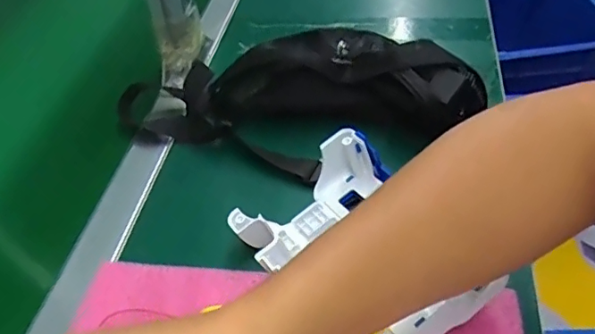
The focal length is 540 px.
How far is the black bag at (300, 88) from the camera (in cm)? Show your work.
Opposite edges: (132, 130), (438, 47)
Physical span ≈ 32.0 cm
Apparent span = √((438 - 132)² + (130 - 47)²) = 317 px
Depth = focal length · physical span / apparent span = 540 · 32.0 / 317 = 54.5 cm
